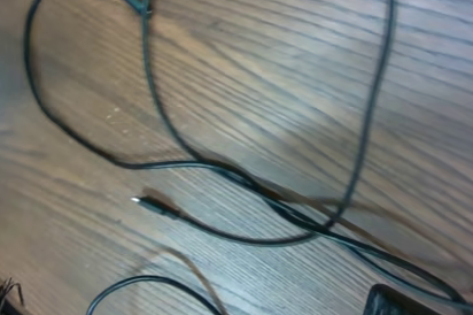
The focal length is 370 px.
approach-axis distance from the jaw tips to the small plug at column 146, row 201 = 208 mm
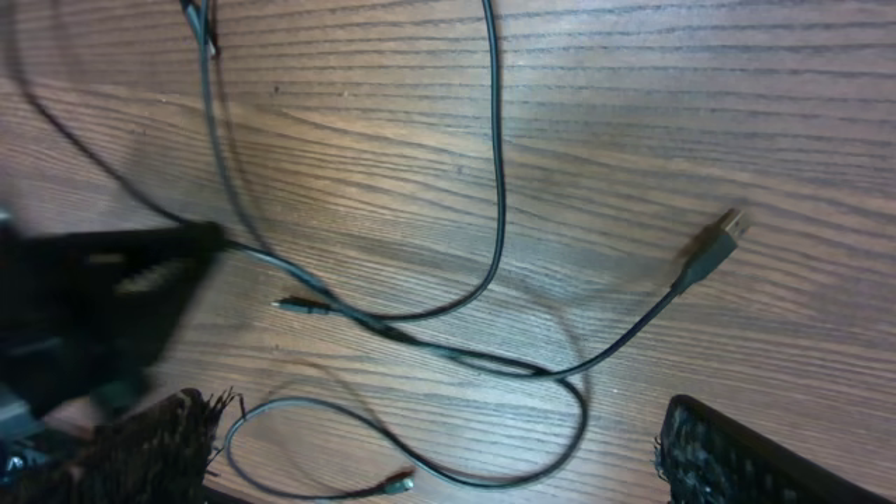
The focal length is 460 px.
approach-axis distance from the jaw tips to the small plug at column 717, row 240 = 138 mm
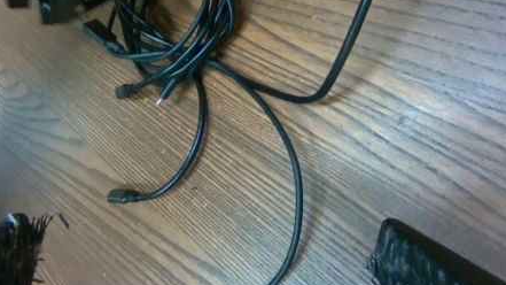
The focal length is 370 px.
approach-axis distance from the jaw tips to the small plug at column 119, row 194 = 177 mm
